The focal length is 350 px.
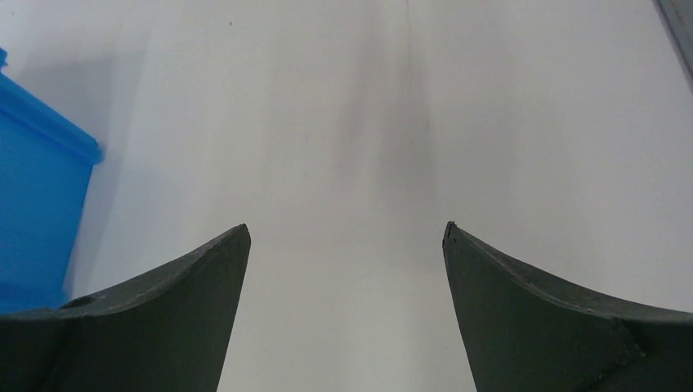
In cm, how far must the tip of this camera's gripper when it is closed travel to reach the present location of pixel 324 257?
12.4

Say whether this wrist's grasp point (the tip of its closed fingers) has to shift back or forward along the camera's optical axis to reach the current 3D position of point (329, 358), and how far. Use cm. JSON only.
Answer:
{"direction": "forward", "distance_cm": 9.0}

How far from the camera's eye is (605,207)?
0.251 metres

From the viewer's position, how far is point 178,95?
358 mm

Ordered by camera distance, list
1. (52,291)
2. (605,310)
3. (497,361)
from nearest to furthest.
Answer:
(605,310)
(497,361)
(52,291)

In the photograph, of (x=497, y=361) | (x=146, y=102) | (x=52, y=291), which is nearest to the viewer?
(x=497, y=361)

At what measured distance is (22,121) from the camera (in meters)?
0.269

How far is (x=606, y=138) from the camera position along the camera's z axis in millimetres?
271

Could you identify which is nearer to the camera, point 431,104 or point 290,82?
point 431,104

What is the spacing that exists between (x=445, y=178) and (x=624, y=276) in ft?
0.443

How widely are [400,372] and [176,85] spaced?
34.2 cm

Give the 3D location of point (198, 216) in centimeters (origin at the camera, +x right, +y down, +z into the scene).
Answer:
(-12.8, 1.7, 29.9)

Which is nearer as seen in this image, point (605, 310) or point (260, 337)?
point (605, 310)

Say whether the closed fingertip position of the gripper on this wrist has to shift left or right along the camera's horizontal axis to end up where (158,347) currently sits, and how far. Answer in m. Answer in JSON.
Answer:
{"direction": "left", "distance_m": 0.042}

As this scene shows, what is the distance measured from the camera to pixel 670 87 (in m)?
0.280

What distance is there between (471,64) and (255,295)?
27.1cm

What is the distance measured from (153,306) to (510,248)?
9.22 inches

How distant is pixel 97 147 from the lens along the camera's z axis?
0.343 m

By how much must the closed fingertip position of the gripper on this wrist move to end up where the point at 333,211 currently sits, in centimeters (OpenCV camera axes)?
(-1.1, -0.5, 13.2)

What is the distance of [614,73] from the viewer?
29.3 centimetres

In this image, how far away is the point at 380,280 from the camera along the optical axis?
0.255 meters

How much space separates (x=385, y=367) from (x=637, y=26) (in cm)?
35.8

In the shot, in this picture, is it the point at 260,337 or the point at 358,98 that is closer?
the point at 260,337

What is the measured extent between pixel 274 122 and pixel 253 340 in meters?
0.186

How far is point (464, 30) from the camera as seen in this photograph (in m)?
0.335

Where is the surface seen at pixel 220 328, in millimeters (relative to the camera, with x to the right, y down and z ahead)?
(-43, 44, 117)

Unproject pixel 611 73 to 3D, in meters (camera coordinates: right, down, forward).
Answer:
(0.221, -0.104, 0.294)
